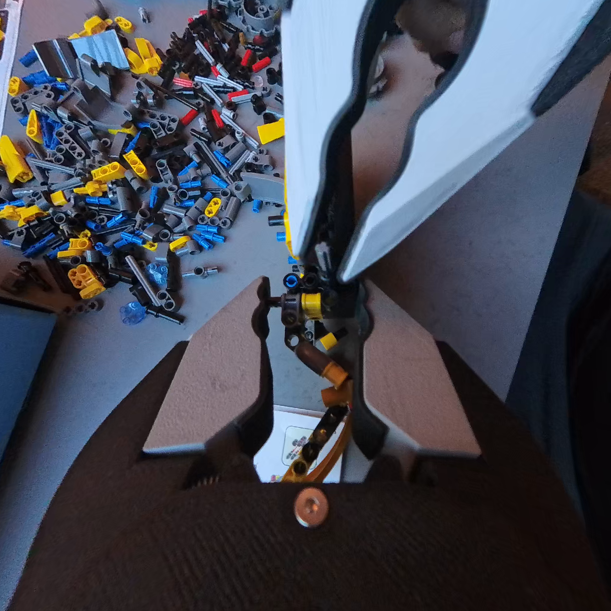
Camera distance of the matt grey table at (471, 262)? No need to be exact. 20 cm
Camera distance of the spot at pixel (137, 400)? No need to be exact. 7 cm
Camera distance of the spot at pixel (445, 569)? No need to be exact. 4 cm
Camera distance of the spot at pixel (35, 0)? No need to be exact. 25 cm
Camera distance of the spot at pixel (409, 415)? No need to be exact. 7 cm
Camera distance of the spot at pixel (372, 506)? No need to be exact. 5 cm
